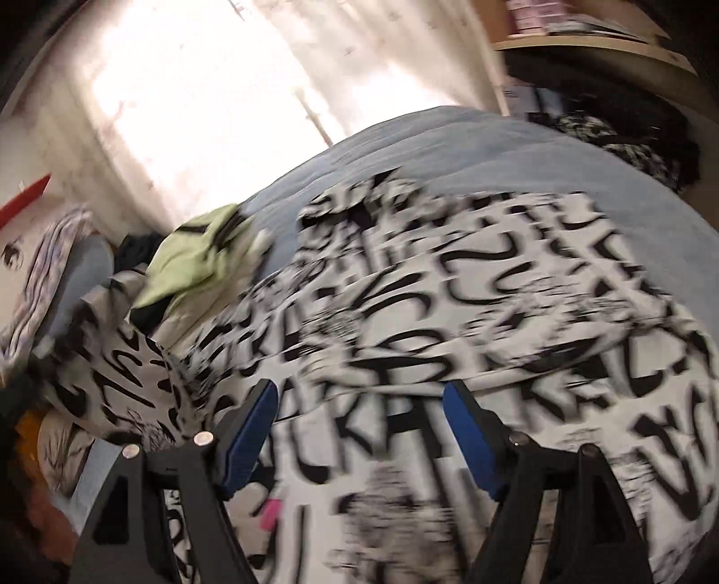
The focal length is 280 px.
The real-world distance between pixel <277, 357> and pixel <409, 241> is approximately two hundred thirty-nine millimetres.
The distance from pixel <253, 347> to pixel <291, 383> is ninety-four millimetres.
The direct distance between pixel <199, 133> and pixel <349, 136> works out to seven hundred twelve millimetres.
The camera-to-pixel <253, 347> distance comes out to three hundred sixty millimetres.
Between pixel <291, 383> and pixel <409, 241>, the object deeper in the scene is pixel <409, 241>.
